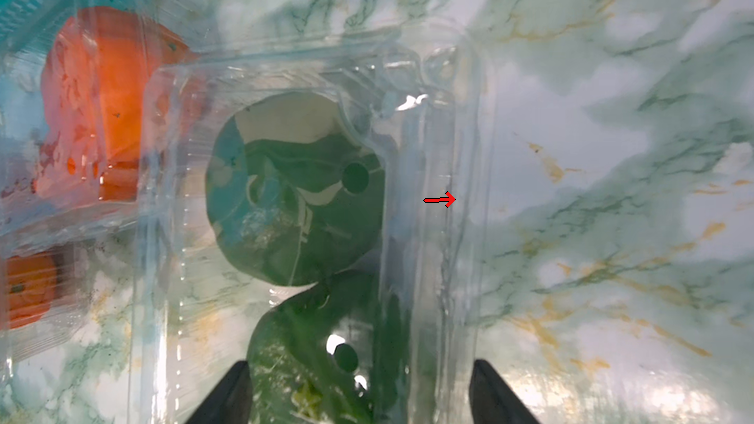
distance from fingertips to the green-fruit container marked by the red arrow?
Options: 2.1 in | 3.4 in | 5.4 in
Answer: 3.4 in
